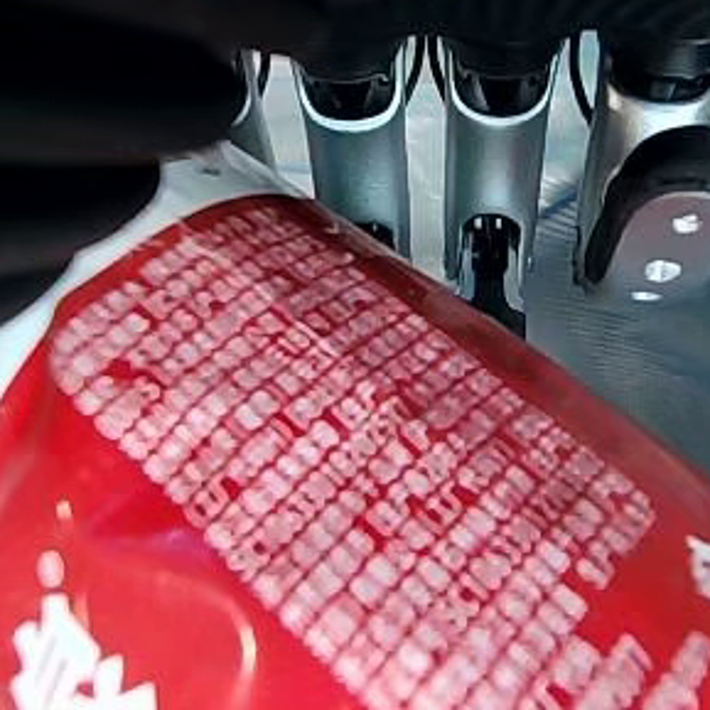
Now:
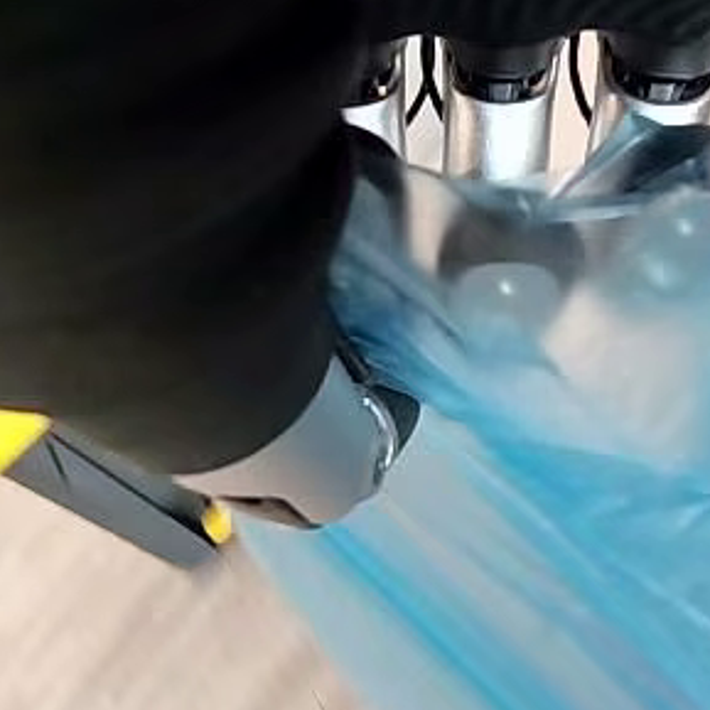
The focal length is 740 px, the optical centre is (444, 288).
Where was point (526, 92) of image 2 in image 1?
on the gripper
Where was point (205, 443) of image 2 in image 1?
on the gripper
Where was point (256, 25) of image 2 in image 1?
on the gripper
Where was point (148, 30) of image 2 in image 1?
on the gripper
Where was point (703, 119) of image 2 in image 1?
on the gripper
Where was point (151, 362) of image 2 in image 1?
on the gripper
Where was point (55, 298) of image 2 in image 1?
on the gripper
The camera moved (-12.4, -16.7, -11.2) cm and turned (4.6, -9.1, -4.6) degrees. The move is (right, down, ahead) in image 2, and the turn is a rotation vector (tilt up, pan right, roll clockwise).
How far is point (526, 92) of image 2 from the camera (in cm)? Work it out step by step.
Same point in image 1: it moves with the camera, so can't triangulate
Estimated depth ~ 10.7 cm
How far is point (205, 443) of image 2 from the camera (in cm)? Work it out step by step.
Same point in image 1: it moves with the camera, so can't triangulate
Estimated depth ~ 8.0 cm
